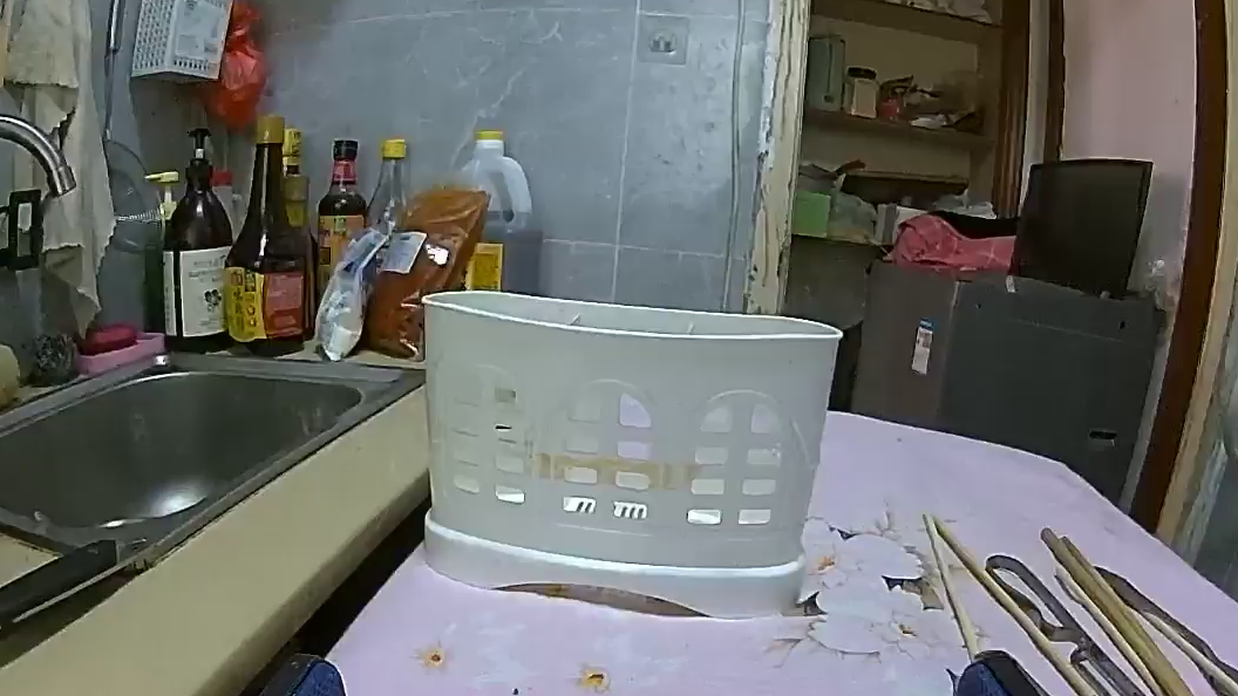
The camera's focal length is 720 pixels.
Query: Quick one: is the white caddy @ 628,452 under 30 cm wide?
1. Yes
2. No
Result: 1.
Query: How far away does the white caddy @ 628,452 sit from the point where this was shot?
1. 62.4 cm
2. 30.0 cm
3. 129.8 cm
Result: 2.
